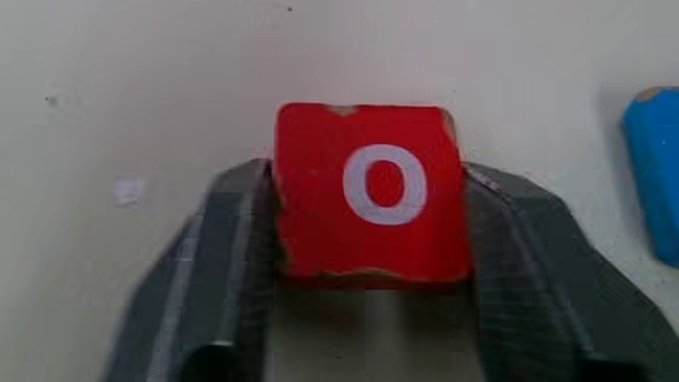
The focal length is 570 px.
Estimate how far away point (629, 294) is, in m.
0.065
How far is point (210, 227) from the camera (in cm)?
7.7
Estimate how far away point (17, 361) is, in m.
0.096
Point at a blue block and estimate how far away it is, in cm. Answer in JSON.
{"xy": [678, 128], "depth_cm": 10.2}
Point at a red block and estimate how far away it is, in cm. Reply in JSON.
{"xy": [370, 176], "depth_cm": 9.7}
